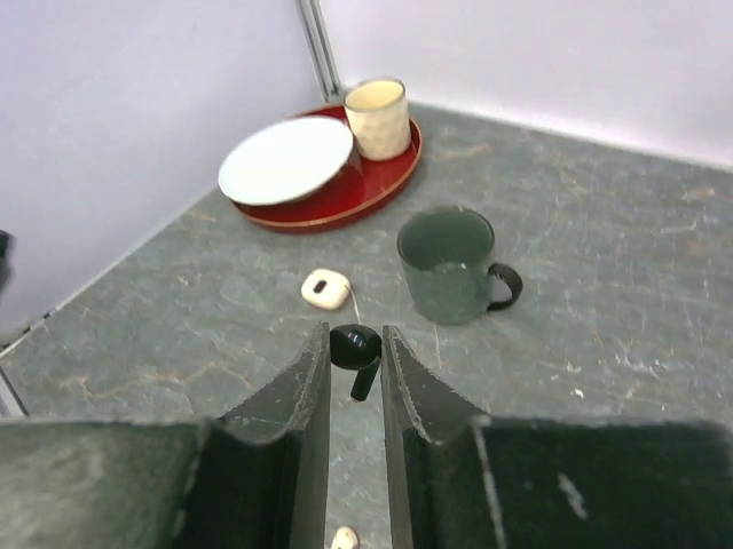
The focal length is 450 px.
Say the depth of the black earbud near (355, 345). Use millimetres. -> 142 mm.
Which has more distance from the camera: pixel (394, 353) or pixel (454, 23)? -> Pixel (454, 23).
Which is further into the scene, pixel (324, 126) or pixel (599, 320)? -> Pixel (324, 126).
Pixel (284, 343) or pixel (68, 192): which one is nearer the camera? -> Pixel (284, 343).
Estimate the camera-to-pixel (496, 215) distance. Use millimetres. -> 549 mm.
